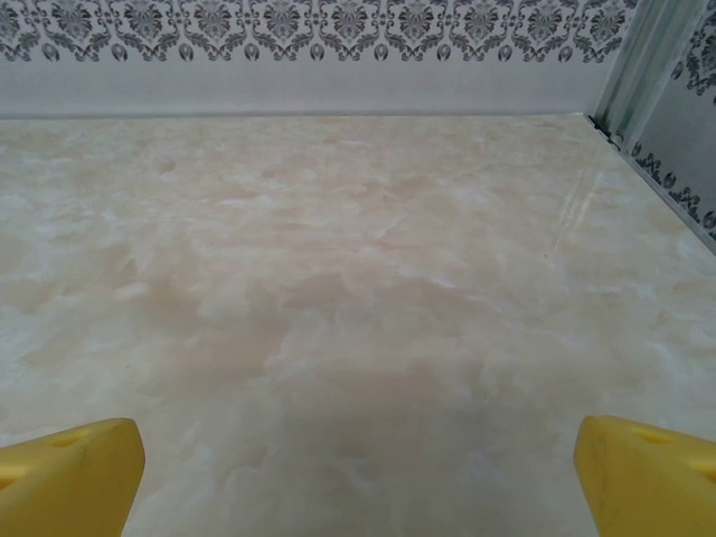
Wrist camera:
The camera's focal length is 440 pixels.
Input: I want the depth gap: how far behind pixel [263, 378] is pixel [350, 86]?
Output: Approximately 0.219 m.
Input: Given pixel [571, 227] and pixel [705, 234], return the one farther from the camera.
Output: Pixel [705, 234].
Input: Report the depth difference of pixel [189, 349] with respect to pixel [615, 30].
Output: Approximately -0.193 m.
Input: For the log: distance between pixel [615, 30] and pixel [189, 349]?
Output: Approximately 0.466 m.
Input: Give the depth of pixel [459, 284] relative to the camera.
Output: Approximately 0.257 m.
